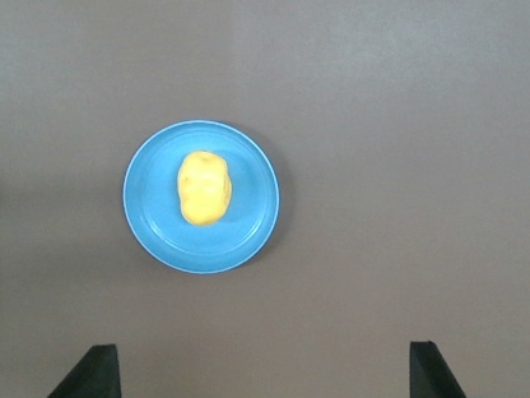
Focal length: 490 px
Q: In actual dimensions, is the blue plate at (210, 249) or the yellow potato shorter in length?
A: yellow potato
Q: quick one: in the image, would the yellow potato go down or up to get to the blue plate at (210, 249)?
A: down
